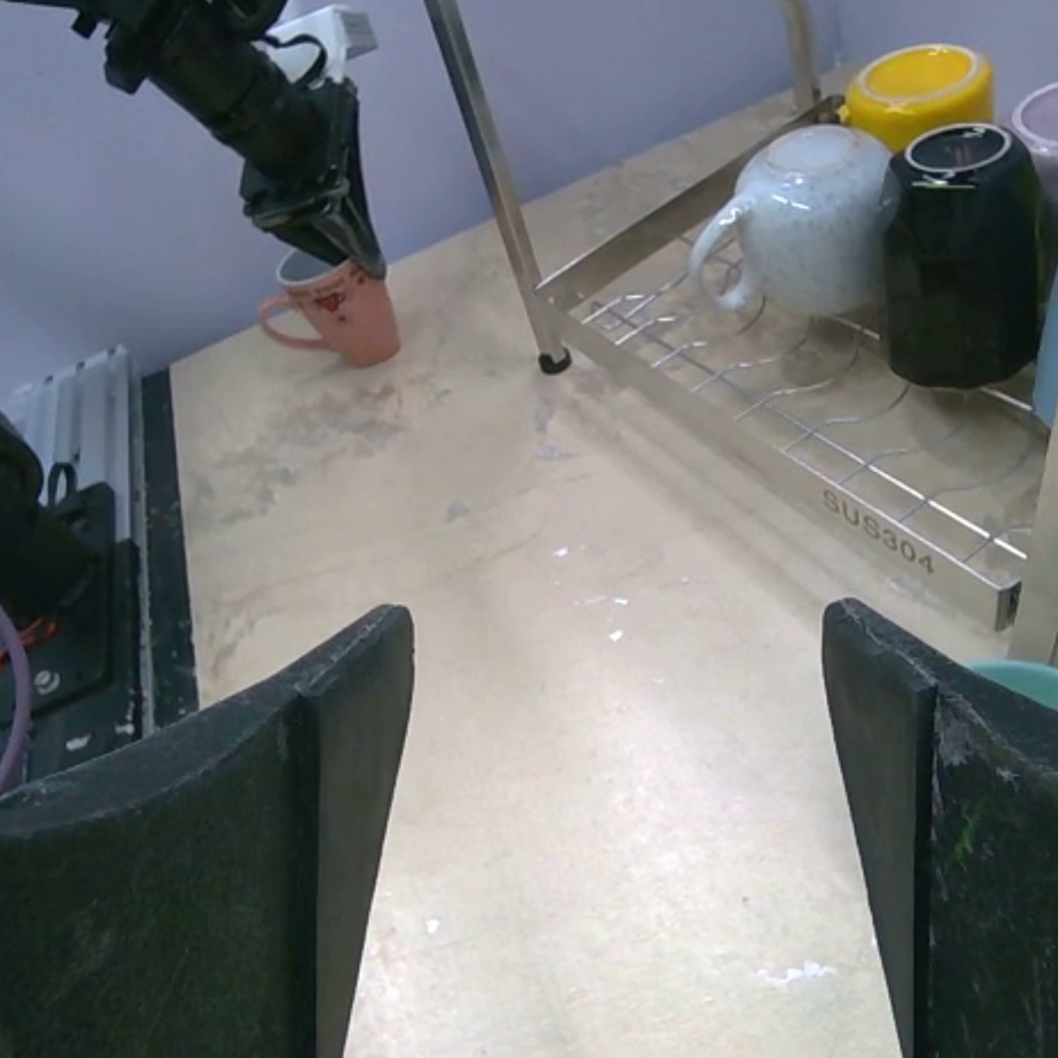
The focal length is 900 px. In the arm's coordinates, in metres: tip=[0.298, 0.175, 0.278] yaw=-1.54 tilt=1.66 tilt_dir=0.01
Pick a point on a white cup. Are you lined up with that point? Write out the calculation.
White cup: pixel (802, 211)
Going straight down, the gripper lands at: (790, 1039)
Error right in the picture ≈ 0.068 m
Error up in the picture ≈ 0.366 m
Picture right, in the arm's axes = (cos(yaw), sin(yaw)) = (cos(-1.54), sin(-1.54)) = (0.031, -1.000)
Picture up, in the arm's axes = (-sin(yaw), cos(yaw)) = (1.000, 0.031)
Move = error right × picture right + error up × picture up = 0.068 × (0.031, -1.000) + 0.366 × (1.000, 0.031) = (0.368, -0.057) m
Goal = tip + move = (0.298, 0.175) + (0.368, -0.057) = (0.666, 0.118) m
Distance to move = √(0.368² + (-0.057)²) = 0.372 m
Lined up (within 0.02 m)? 0.372 ≥ 0.02, so no
